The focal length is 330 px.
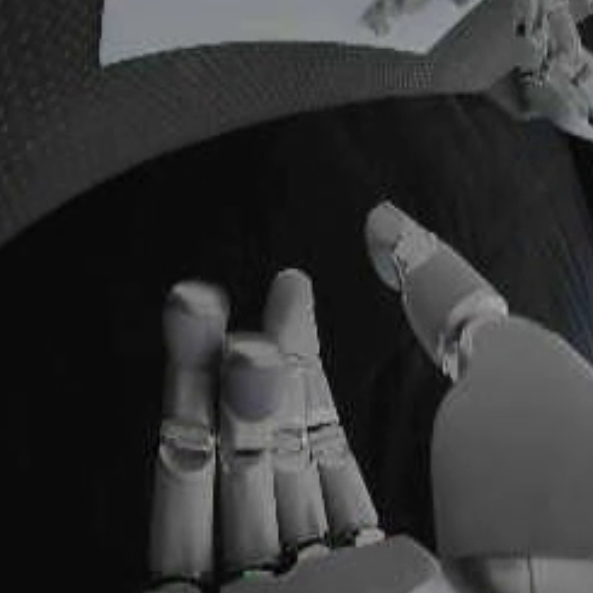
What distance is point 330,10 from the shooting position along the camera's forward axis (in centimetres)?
24.9

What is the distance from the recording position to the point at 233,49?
24.2 cm

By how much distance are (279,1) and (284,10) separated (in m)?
0.013

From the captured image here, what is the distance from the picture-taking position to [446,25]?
1.119ft

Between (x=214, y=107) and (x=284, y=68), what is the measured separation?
0.073 metres

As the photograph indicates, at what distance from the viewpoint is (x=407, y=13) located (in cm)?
25.6

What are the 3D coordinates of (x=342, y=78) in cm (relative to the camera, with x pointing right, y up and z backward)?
(4.6, 21.5, -37.3)

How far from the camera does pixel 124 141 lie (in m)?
0.257

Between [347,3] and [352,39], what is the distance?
5.6cm

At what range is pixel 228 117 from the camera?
1.067ft

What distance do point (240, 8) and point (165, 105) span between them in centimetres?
8.8

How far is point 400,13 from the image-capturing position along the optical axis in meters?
0.255

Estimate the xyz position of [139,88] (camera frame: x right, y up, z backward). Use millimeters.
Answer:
(-121, 122, -219)

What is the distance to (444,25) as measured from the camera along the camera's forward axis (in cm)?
33.9

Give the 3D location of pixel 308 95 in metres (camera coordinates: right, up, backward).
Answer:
(0.006, 0.193, -0.374)

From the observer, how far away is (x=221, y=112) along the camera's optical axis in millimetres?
310

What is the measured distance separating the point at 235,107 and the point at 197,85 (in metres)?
0.067

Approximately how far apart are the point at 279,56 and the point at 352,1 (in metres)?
0.075
